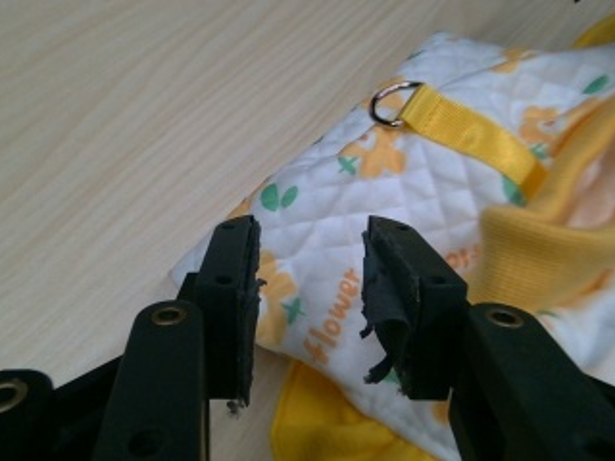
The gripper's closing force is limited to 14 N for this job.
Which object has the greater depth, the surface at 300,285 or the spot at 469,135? spot at 469,135
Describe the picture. A black two-fingered gripper is held over a white quilted fabric item with orange flowers, green leaves and yellow trim, lying on a pale wood-grain surface.
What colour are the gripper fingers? Black
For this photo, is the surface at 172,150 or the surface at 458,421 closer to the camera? surface at 458,421
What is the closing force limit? 14 N
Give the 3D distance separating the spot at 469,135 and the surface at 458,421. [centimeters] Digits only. 10.9
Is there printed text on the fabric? Yes, there is.
